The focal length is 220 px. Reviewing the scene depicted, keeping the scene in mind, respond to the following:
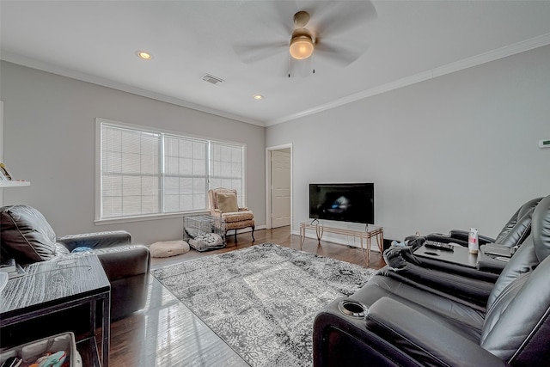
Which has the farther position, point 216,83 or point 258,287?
point 216,83

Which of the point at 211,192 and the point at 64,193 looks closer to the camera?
the point at 64,193

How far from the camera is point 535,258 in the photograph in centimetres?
105

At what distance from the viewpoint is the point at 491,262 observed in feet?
4.60

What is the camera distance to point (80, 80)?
329 cm

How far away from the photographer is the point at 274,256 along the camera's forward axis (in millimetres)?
3486

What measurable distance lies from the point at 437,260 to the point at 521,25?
8.94 ft

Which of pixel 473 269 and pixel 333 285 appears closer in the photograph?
pixel 473 269

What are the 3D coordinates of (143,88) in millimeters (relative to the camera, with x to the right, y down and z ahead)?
(-2327, -1678, 3832)

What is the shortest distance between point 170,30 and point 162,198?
2.89m

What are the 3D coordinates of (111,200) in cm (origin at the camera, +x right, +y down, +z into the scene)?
(-275, 29, 363)

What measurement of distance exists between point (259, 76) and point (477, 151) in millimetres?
3228

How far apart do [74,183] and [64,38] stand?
194 cm

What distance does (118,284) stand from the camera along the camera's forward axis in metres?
1.83

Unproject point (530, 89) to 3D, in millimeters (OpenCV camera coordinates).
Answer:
(3052, -1118, 2576)

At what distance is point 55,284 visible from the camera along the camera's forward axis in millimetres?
1150

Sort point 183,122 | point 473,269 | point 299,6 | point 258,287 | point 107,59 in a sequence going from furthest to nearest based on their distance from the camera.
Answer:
point 183,122 → point 107,59 → point 258,287 → point 299,6 → point 473,269

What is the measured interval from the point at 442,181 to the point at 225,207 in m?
3.85

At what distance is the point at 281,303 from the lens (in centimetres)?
211

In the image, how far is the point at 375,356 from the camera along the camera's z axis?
2.65ft

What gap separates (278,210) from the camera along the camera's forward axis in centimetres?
609

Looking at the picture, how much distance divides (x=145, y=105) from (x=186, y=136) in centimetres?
88

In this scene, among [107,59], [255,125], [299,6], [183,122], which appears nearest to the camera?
[299,6]
